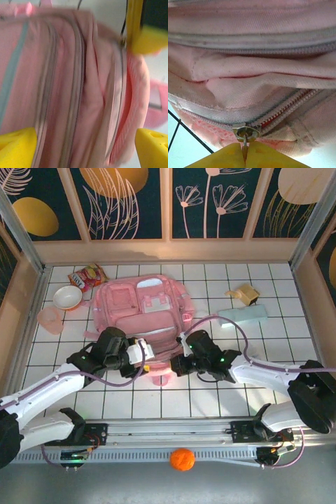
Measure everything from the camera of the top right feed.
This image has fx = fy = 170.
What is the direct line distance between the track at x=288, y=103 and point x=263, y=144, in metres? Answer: 0.024 meters.
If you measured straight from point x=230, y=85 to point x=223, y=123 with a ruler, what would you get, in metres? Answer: 0.021 meters.
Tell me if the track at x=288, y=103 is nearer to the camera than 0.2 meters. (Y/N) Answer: Y.
